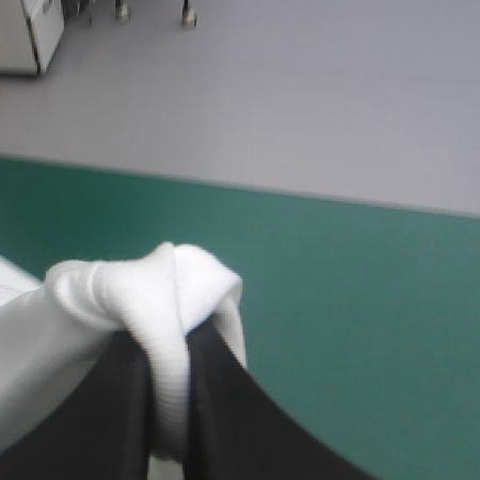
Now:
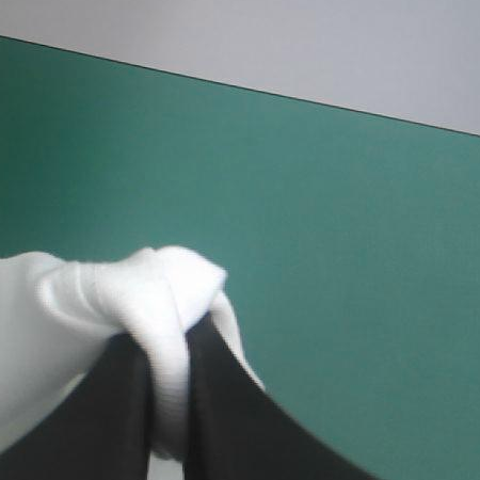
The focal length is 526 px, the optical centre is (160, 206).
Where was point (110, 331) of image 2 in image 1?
moved
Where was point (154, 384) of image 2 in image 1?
on the gripper
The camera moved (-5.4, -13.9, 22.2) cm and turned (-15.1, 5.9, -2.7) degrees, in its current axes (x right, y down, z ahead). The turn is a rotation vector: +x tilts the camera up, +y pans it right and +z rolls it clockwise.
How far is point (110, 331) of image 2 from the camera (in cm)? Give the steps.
Same point in image 1: it moved, so can't triangulate
Estimated depth ≈ 11.4 cm
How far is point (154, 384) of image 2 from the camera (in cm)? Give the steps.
Same point in image 1: it moves with the camera, so can't triangulate
Estimated depth ≈ 9.4 cm
